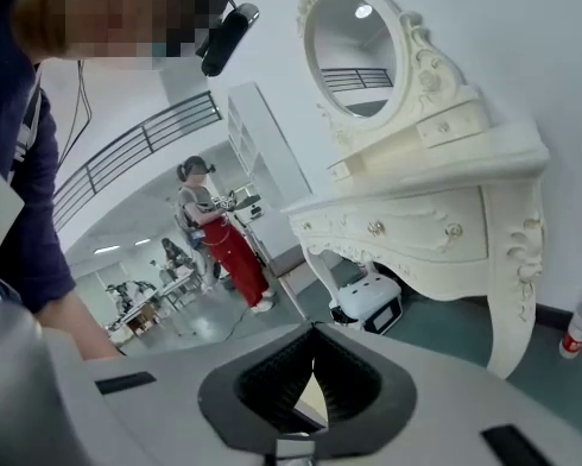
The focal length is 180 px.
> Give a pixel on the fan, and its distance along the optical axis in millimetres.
I can't find the fan in this picture.
> The spot at x=207, y=155 vs the spot at x=397, y=188, which is nearer the lens? Tell me briefly.
The spot at x=397, y=188 sits closer.
> How far does the spot at x=354, y=310 sit from the spot at x=172, y=275? Answer in millimetres. Tell me briefly.
Around 3904mm, point to point.
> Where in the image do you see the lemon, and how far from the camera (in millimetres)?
The camera can't see the lemon from here.
> Point to the dressing table, then give the depth in millimetres.
x=436, y=220, 212mm
